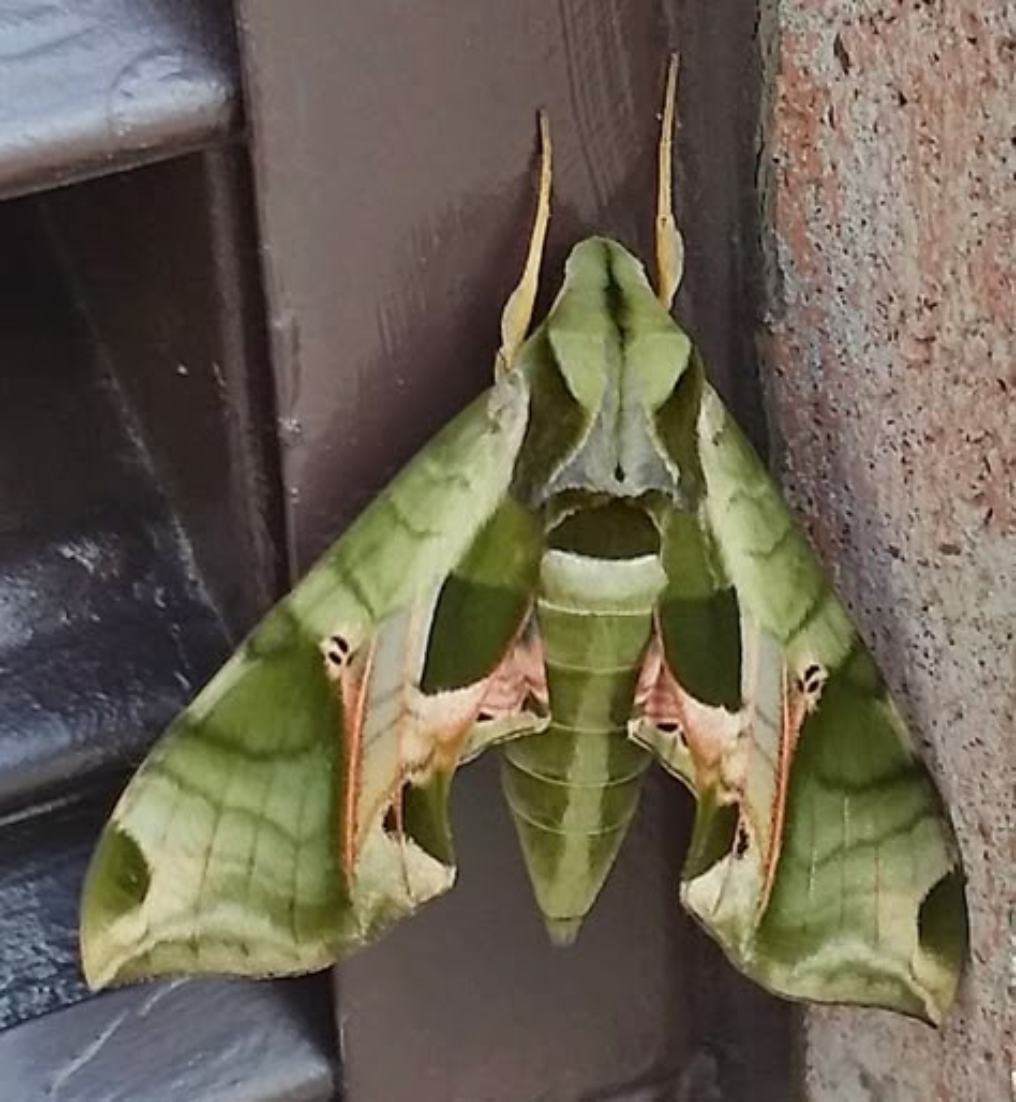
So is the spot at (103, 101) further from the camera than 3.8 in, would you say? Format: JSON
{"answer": true}
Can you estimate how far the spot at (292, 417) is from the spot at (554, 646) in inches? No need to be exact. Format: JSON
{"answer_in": 1}
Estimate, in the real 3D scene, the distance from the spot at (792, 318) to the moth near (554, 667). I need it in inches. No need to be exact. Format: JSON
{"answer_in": 1}
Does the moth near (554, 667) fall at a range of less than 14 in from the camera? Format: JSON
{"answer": true}
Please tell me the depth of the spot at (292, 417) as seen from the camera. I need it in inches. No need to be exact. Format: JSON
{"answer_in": 10}
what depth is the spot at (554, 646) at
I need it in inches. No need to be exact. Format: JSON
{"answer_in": 10}
